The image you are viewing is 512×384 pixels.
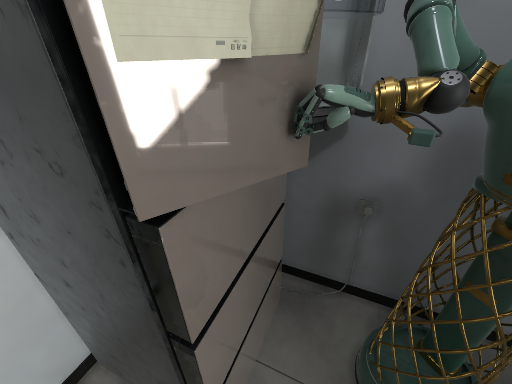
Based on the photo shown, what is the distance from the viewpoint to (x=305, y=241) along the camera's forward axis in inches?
53.91

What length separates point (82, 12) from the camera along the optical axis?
0.669 ft

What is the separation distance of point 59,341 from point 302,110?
128.0 centimetres

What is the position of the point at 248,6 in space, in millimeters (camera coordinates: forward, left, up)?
(265, 9, 211)

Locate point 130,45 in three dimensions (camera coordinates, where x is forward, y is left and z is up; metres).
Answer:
(0.226, 0.122, 0.142)

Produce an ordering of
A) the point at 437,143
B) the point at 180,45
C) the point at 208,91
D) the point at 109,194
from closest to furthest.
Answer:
the point at 180,45 → the point at 208,91 → the point at 109,194 → the point at 437,143

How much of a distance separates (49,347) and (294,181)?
124.8 centimetres

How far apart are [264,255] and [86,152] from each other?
667 millimetres

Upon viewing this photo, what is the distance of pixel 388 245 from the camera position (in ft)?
3.814

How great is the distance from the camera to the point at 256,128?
1.171ft

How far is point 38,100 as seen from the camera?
0.308 m

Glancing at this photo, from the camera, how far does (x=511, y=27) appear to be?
677 mm

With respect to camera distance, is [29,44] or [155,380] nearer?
[29,44]

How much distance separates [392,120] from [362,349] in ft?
3.507

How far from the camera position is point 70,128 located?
308 mm

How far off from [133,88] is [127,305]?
1.664 ft

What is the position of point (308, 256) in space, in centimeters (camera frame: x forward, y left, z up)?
(141.5, -32.0, -39.3)

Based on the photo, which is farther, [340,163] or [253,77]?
[340,163]

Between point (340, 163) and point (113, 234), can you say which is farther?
point (340, 163)

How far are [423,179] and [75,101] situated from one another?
1136mm

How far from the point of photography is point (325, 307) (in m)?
1.339

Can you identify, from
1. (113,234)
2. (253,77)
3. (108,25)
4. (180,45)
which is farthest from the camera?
(113,234)

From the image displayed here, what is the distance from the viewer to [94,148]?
12.15 inches
